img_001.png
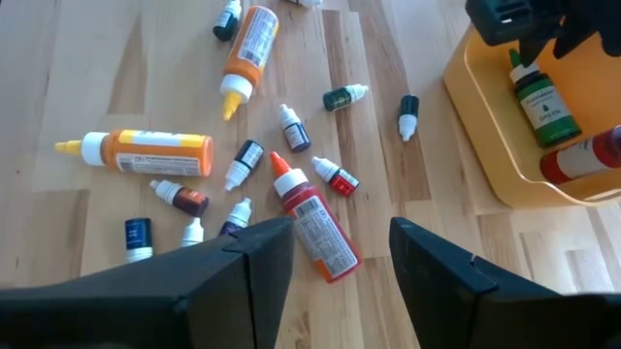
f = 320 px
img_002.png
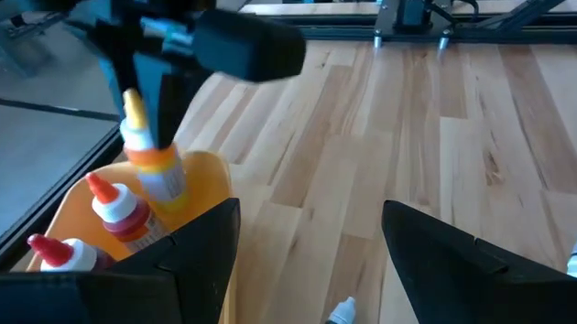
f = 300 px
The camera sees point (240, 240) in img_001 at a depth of eight centimetres.
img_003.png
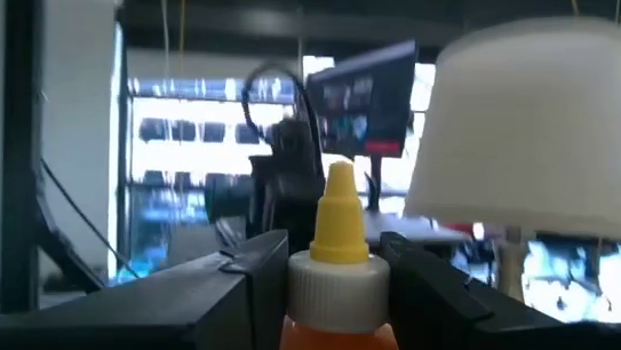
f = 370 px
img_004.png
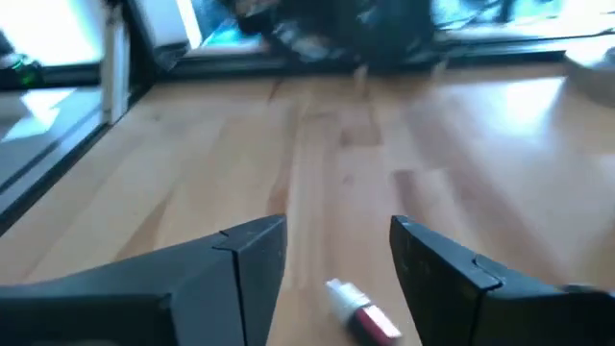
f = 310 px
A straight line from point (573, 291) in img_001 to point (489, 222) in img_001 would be eleven centimetres long.
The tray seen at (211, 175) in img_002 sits twenty-seven centimetres from the camera.
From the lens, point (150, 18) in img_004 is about forty-two centimetres away.
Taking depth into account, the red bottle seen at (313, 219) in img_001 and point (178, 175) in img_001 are thirteen centimetres apart.
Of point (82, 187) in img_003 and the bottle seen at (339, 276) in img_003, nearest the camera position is the bottle seen at (339, 276) in img_003.
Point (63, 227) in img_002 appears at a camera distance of twenty-four centimetres.
